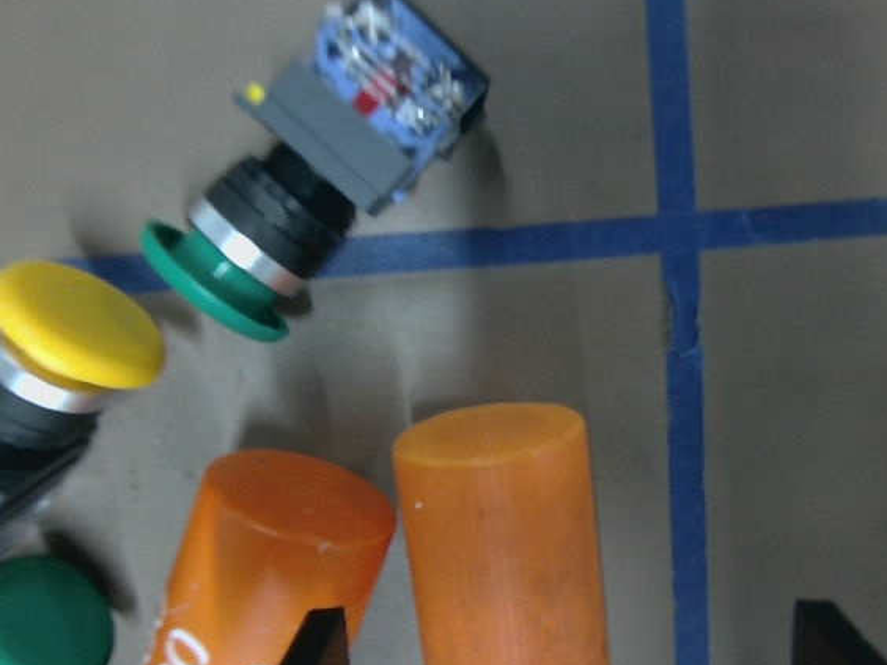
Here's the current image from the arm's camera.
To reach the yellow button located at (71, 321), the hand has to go left.
